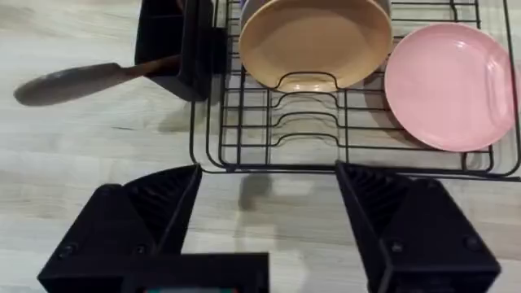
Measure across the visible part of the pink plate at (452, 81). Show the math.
Physical size ≈ 17.6 cm
Edge pixels: (450, 23), (450, 150)
Size in pixels = 150 - 23 = 127 px
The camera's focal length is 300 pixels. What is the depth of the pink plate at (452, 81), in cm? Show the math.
Distance = focal length · physical size / size in pixels = 300 · 17.6 / 127 = 41.6 cm
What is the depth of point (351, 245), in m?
0.401
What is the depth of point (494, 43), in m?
0.401
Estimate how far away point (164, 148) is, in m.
0.430
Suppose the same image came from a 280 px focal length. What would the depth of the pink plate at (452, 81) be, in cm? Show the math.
Distance = focal length · physical size / size in pixels = 280 · 17.6 / 127 = 38.8 cm
